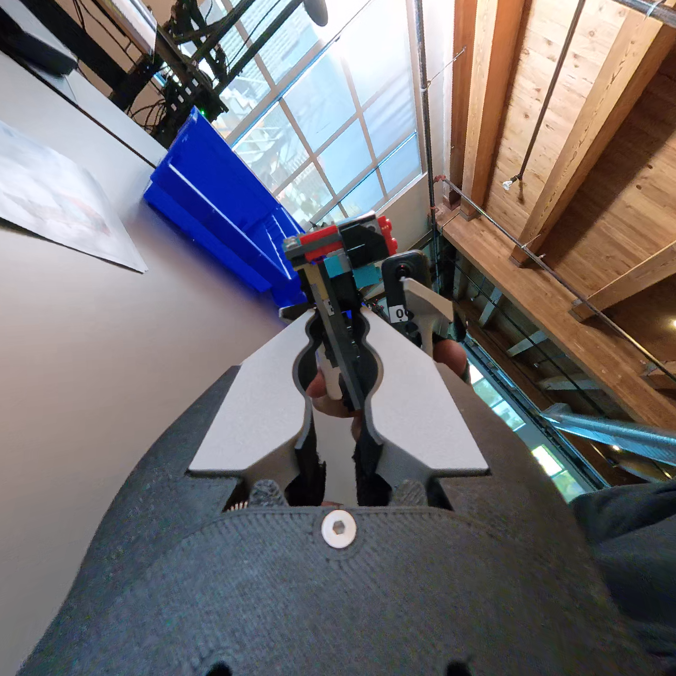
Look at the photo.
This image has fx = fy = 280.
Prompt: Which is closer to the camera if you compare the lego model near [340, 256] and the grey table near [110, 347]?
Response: the lego model

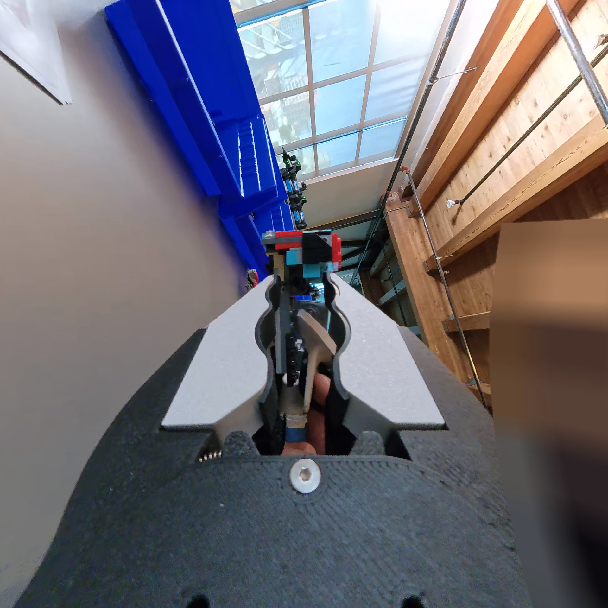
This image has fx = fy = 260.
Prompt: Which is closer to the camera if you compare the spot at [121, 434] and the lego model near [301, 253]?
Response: the spot at [121, 434]

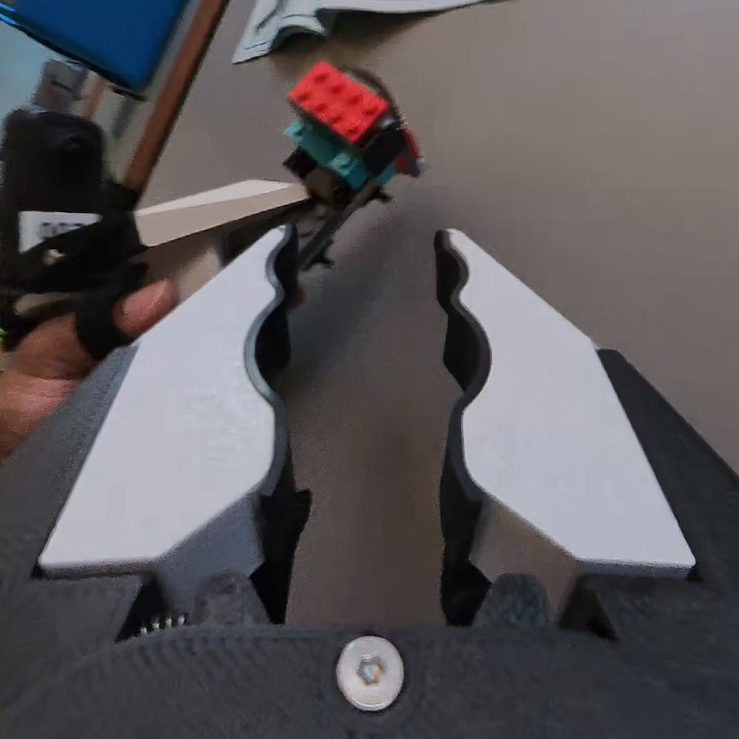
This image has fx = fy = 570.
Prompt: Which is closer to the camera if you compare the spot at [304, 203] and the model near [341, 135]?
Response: the model near [341, 135]

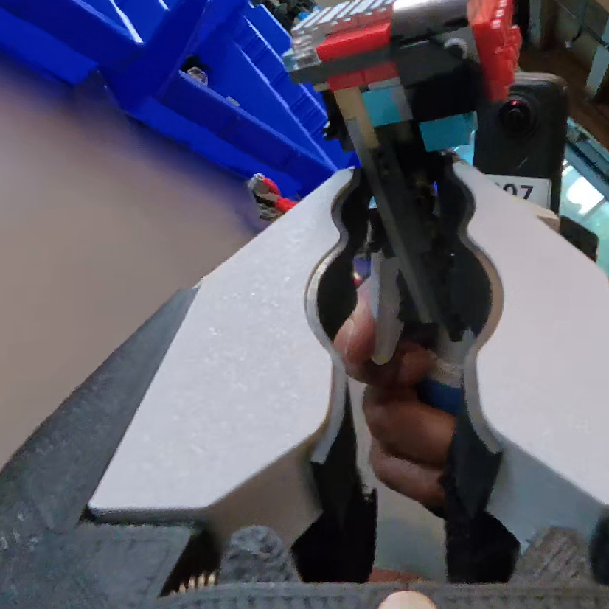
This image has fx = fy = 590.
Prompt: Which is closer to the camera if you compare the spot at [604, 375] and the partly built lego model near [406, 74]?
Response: the spot at [604, 375]

